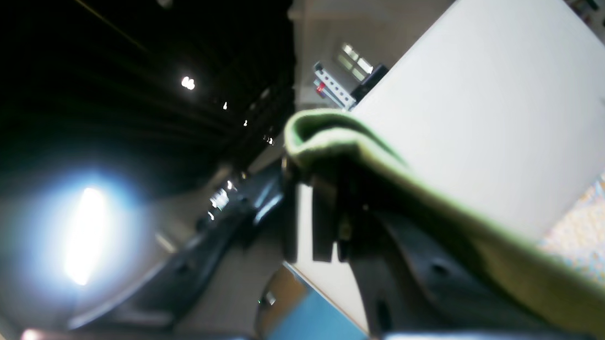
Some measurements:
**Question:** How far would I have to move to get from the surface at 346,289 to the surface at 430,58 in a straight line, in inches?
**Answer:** Close to 19.6 in.

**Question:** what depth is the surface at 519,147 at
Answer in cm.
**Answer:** Somewhere near 59.6 cm.

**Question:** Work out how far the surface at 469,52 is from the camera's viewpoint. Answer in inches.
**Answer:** I'd estimate 23.3 in.

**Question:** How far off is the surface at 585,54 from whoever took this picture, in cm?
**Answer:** Close to 58.2 cm.

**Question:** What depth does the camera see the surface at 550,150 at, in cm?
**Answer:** Somewhere near 59.3 cm.

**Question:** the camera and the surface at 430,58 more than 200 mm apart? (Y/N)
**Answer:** Y

